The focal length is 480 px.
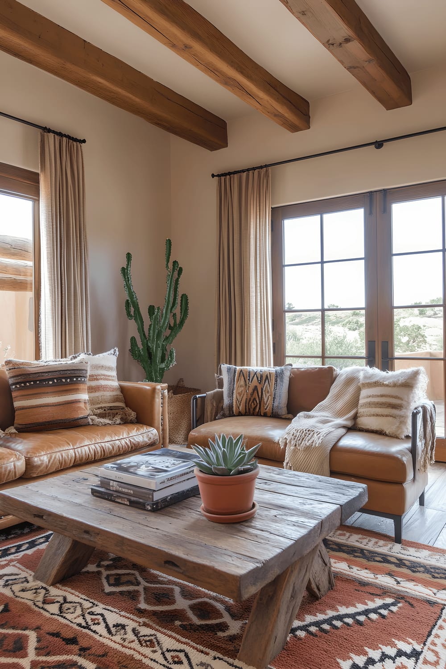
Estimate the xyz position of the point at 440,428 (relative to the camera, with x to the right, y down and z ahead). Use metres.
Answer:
(1.63, 0.70, 3.57)

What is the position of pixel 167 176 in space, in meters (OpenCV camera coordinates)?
(-0.57, -1.62, 4.90)

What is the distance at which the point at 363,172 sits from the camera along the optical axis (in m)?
3.84

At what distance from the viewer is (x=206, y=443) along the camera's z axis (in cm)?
282

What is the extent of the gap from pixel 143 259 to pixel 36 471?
2690mm

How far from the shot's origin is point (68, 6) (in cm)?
290

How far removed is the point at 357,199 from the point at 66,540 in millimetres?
3316

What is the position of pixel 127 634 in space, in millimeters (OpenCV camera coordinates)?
(-294, 924, 1466)

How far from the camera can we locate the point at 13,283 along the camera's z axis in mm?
3492

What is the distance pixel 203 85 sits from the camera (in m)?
3.90

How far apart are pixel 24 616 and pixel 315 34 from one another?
3.15 m

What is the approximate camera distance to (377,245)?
3836 millimetres

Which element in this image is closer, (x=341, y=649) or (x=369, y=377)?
(x=341, y=649)

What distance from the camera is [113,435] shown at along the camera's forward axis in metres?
2.72

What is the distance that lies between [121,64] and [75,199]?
1033 millimetres

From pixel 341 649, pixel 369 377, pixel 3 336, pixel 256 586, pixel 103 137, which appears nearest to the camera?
pixel 256 586

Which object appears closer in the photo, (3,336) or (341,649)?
(341,649)

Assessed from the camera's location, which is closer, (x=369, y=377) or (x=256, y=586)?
(x=256, y=586)

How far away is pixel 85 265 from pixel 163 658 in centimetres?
302

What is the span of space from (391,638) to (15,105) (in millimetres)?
3792

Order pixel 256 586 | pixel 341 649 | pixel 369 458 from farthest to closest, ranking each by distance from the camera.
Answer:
pixel 369 458 → pixel 341 649 → pixel 256 586

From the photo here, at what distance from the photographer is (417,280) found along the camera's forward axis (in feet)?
12.1

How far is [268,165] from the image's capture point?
13.9ft
